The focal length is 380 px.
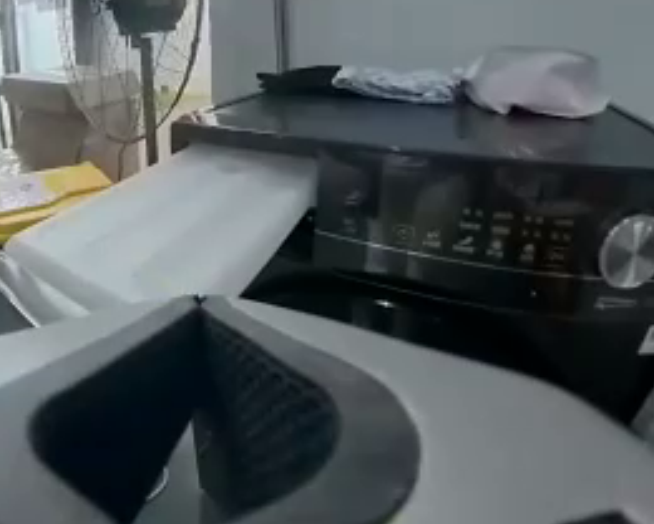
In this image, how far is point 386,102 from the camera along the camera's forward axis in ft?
1.778

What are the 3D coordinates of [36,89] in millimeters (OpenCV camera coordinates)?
(-1102, -594, 1060)

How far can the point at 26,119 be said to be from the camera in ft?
3.840

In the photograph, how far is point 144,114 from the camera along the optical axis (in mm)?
976

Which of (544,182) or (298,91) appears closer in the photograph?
(544,182)

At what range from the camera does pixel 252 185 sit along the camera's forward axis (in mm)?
372

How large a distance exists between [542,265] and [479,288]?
58mm

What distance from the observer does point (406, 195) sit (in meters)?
0.356

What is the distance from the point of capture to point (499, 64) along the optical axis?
1.507ft

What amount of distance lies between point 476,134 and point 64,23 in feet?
7.052

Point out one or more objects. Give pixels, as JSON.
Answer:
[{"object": "detergent drawer", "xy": [159, 215]}]

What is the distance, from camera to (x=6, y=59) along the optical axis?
5.366 ft

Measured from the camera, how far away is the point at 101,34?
1396mm

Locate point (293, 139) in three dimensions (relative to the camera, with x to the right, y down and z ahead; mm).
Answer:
(-31, -123, 380)

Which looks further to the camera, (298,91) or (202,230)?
(298,91)

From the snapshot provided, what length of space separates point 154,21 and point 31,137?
2.914ft

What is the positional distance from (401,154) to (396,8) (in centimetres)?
78.5

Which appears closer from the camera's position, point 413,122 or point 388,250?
point 388,250
